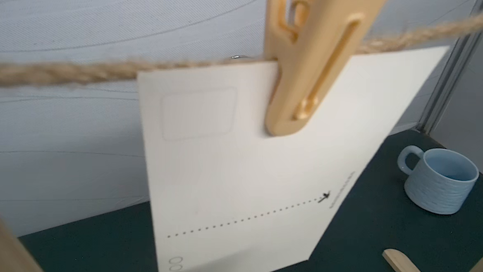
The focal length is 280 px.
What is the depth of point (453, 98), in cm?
70.8
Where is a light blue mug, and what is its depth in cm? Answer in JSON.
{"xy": [443, 177], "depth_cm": 51.4}
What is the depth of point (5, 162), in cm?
43.0
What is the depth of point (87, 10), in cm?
35.4
